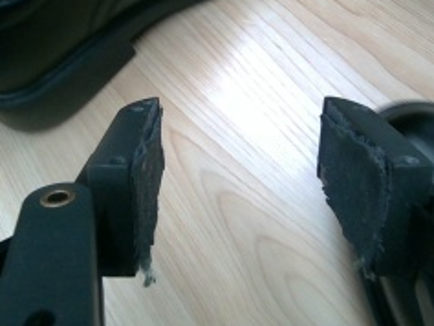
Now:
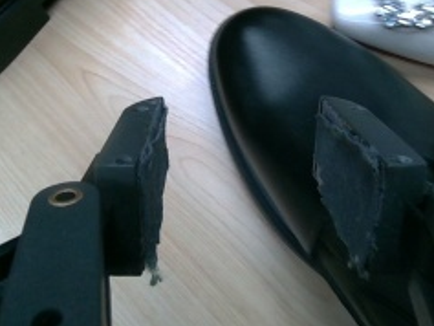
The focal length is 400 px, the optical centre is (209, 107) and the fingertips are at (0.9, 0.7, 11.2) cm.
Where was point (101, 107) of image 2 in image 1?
[190, 183]
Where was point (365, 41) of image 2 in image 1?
out of view
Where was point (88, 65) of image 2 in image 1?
[178, 123]
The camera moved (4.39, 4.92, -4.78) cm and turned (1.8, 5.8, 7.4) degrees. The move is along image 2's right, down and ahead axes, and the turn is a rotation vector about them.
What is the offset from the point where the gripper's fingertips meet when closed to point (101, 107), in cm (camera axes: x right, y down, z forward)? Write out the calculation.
Same point in image 1: (190, 183)
Lens distortion: small
Corrected for the turn = (190, 183) rotated by (-1.8, -5.8, -7.4) degrees = (160, 201)
Disparity in y = 201 - 107 = 94 px
Pixels from centre = 201 - 107 = 94 px
Depth = (focal length * move down - pixels from centre * move ahead) / disparity = (400 * 4.92 - 94 * (-4.78)) / 94 = (1968 - (-449.32)) / 94 = 2417.32 / 94 = 25.7 cm
Right of the camera = (x - centre x) * depth / focal length = (101 - 209) * 25.7 / 400 = -6.9 cm
Down from the camera = (y - centre y) * depth / focal length = (107 - 107) * 25.7 / 400 = 0.0 cm
From the fingertips = (right, down, depth) - fingertips = (-6.9, 0.0, 25.7) - (0.9, 0.7, 11.2) = (-7.8, -0.7, 14.5) cm
Between the fingers? no
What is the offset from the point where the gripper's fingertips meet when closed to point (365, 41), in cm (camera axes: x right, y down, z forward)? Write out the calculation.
Same point in image 1: out of view, so can't triangulate
Depth by eye ≈ 22.0 cm
Right of the camera = (x - centre x) * depth / focal length = (365 - 209) * 22.0 / 400 = 8.6 cm
Down from the camera = (y - centre y) * depth / focal length = (41 - 107) * 22.0 / 400 = -3.6 cm
From the fingertips = (right, down, depth) - fingertips = (8.6, -3.6, 22.0) - (0.9, 0.7, 11.2) = (7.7, -4.3, 10.8) cm
Between the fingers? no
